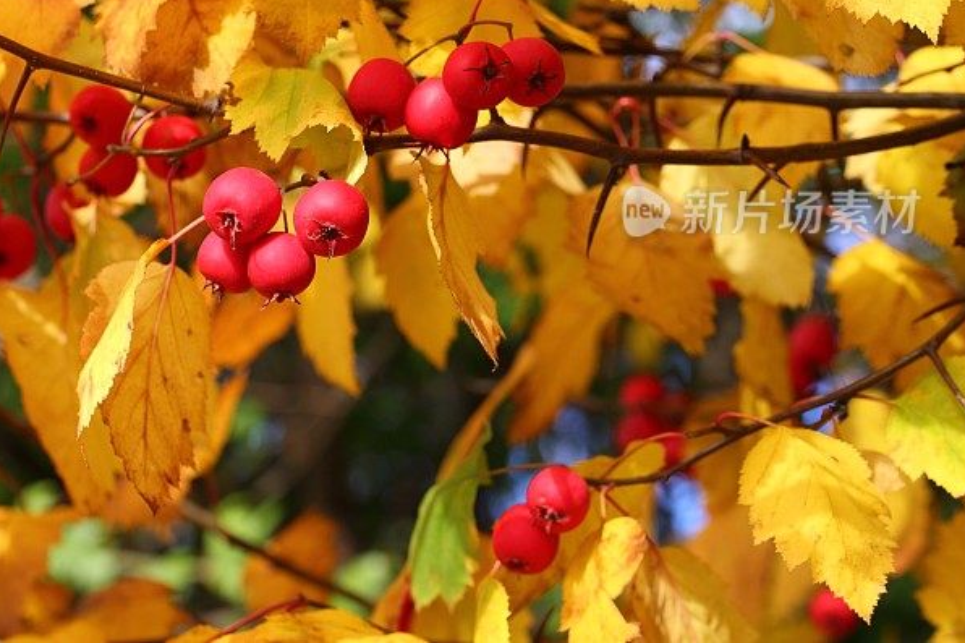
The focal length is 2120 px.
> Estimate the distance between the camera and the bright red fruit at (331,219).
35.3 centimeters.
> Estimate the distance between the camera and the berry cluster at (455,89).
36.4 centimeters.
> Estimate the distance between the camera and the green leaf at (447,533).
43.9 centimeters.
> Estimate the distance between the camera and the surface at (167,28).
40.5 centimeters.
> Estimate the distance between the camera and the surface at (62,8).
41.8 centimeters.
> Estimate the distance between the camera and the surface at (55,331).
46.0 centimeters.
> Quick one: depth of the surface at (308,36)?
38.4 centimeters.
